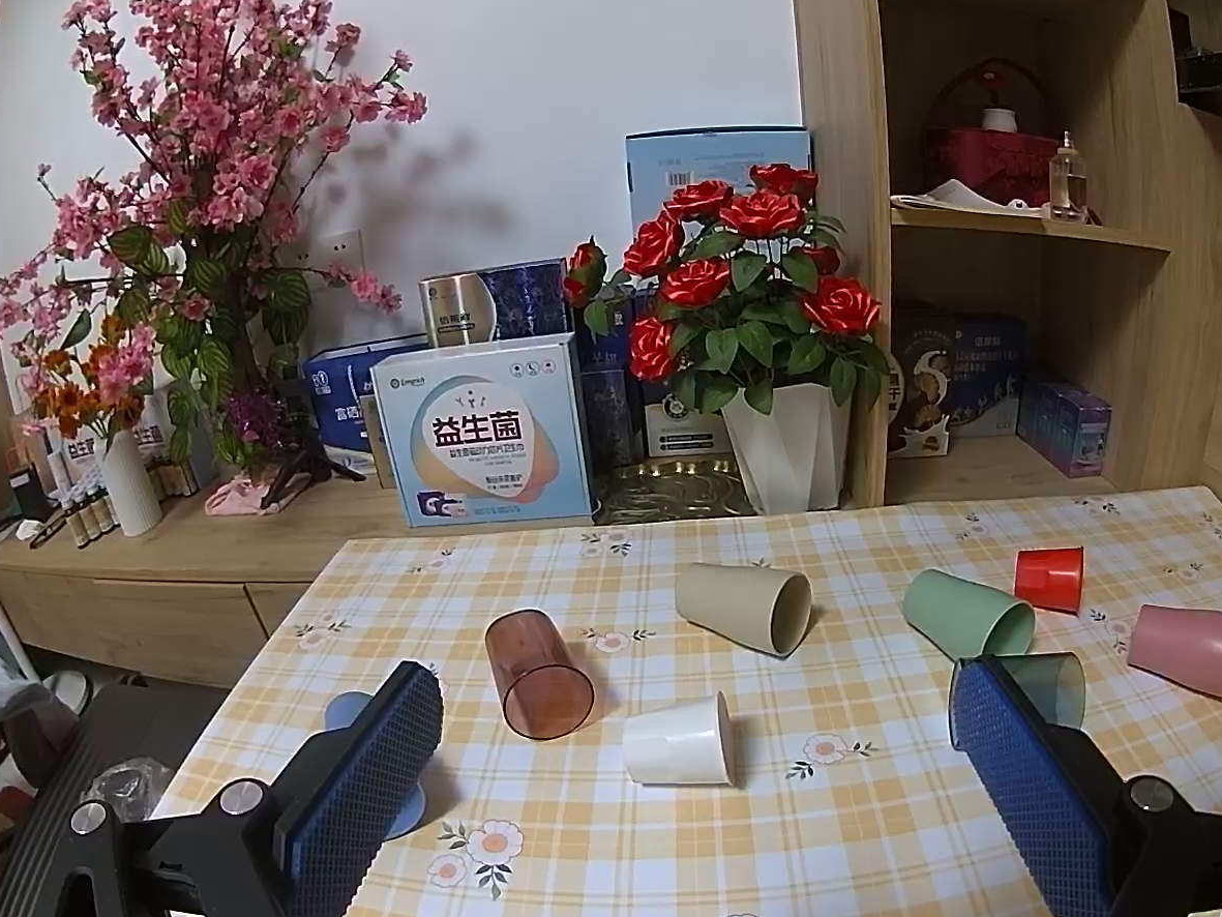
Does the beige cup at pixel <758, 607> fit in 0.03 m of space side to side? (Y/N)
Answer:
N.
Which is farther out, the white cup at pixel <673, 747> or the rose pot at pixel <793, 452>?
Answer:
The rose pot.
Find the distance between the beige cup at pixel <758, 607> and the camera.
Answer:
0.496 m.
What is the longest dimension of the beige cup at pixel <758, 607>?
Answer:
0.119 m.
